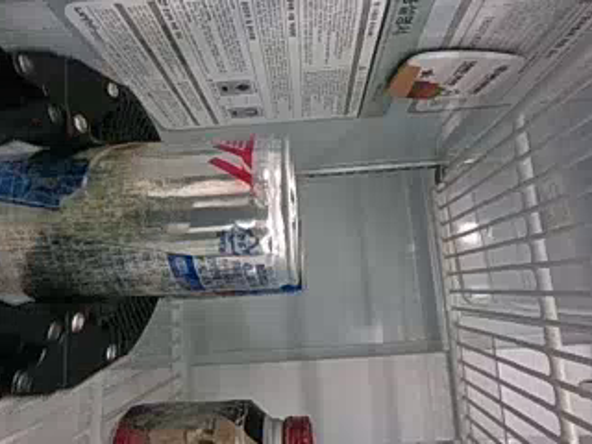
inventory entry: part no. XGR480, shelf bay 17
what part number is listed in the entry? the part number listed is XGR480.
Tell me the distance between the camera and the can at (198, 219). ~127 mm
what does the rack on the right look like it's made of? it looks like white-coated metal wire.
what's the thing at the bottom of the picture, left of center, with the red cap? a bottle
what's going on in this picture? a black gripper is holding a drink can inside what looks like a fridge, with white wire racks, printed labels on the wall and a bottle near the bottom edge.
